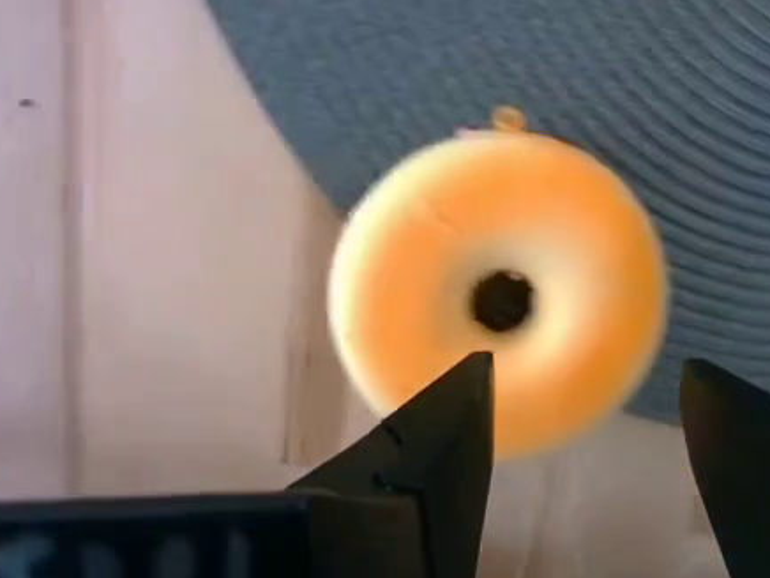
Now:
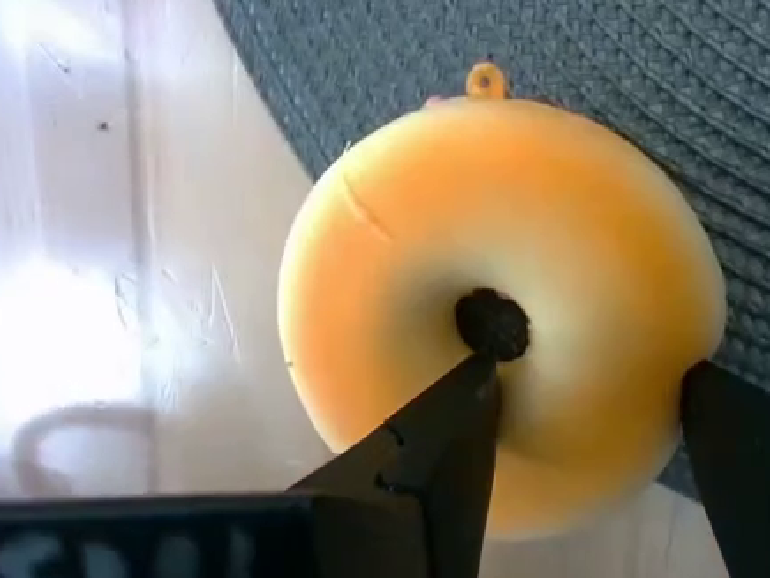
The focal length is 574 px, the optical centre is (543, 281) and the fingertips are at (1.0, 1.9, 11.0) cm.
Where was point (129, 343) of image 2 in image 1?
[51, 315]
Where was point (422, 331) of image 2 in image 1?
[460, 303]
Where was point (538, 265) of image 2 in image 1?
[564, 257]
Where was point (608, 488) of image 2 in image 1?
[589, 423]
